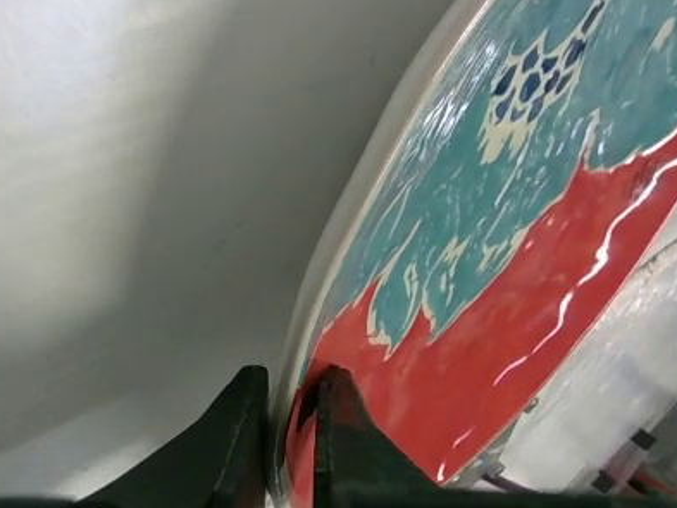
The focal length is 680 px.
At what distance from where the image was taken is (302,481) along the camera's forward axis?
137 mm

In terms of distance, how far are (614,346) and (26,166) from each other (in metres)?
0.467

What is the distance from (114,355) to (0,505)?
0.112 metres

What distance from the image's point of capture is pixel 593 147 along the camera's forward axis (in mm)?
205

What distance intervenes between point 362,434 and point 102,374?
67mm

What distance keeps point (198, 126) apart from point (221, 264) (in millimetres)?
35

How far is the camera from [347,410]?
0.371 ft

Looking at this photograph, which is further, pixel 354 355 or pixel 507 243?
pixel 507 243

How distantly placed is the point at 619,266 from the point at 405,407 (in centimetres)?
10.3

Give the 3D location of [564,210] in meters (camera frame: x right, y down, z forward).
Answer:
(0.070, -0.013, 0.213)

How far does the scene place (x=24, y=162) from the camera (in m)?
0.102

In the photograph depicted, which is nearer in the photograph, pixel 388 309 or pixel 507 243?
pixel 388 309

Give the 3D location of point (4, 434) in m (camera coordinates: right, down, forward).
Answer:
(-0.068, 0.036, 0.130)

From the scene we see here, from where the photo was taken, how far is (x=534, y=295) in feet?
0.742

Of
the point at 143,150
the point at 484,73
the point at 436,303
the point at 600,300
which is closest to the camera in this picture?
the point at 143,150

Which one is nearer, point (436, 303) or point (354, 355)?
point (354, 355)

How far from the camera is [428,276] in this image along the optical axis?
0.176 meters

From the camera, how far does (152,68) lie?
0.355 ft

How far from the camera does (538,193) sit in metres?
0.197

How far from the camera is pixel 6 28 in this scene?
0.295ft

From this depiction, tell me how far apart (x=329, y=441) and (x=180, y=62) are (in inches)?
2.57

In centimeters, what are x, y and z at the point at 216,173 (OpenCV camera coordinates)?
(-2.4, -1.5, 13.0)

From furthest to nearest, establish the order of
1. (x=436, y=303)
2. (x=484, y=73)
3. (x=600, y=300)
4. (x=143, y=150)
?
(x=600, y=300), (x=436, y=303), (x=484, y=73), (x=143, y=150)
